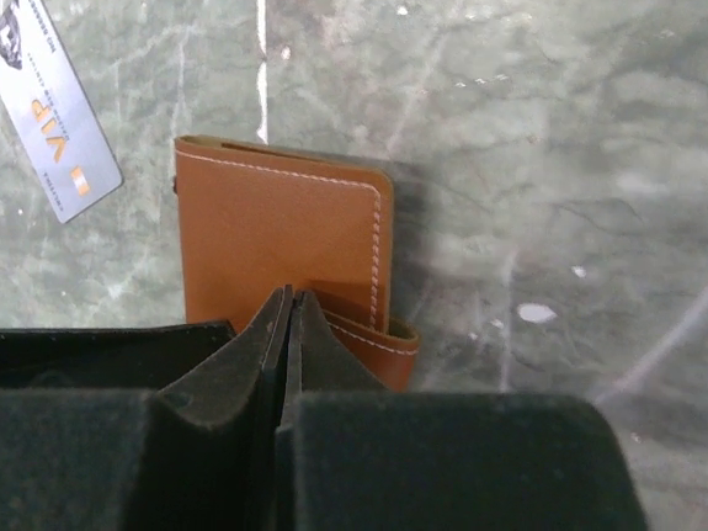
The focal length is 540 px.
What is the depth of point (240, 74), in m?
0.162
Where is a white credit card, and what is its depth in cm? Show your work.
Location: (20, 49)
Edge pixels: (4, 12), (91, 204)
Apparent span = sqrt((91 - 4)**2 + (204 - 12)**2) = 211 px
True span ~ 8.6 cm
Distance = focal length * true span / apparent span = 540 * 8.6 / 211 = 22.0 cm
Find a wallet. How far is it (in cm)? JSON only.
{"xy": [285, 213], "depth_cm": 15.2}
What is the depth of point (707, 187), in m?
0.107
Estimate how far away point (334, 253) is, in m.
0.148
